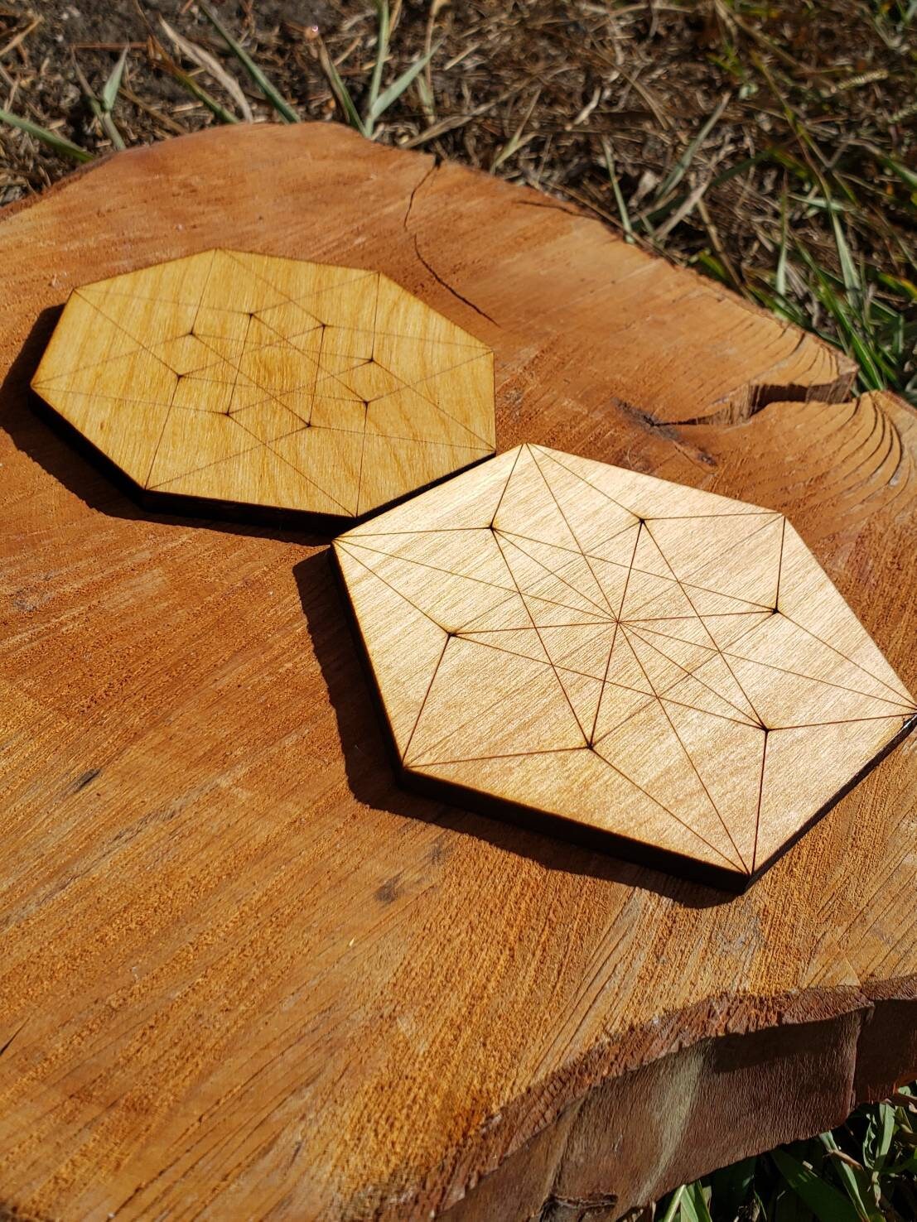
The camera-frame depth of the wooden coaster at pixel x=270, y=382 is 0.37m.
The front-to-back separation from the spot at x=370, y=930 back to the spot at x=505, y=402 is 0.08m.
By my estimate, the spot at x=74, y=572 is 0.33m from the camera.
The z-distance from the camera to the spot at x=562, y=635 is 0.33m.
